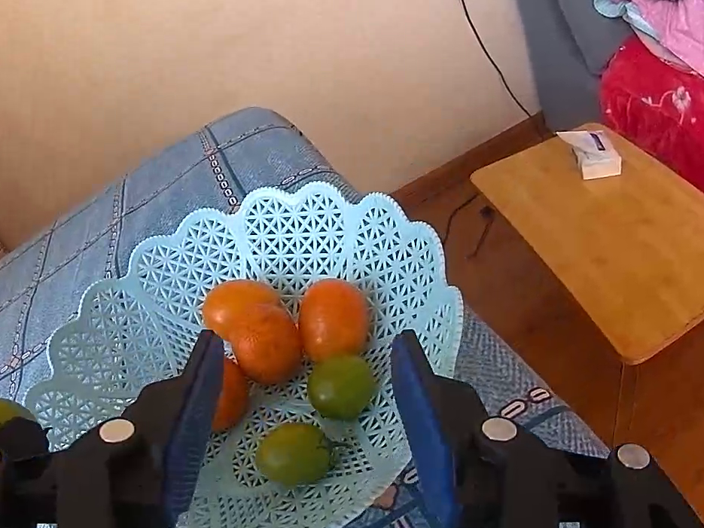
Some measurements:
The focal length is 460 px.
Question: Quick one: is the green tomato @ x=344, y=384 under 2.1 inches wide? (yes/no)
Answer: Yes

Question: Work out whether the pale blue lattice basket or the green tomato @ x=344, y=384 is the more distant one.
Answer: The pale blue lattice basket

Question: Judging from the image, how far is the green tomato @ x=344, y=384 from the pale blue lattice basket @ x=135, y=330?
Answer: ~5.6 inches

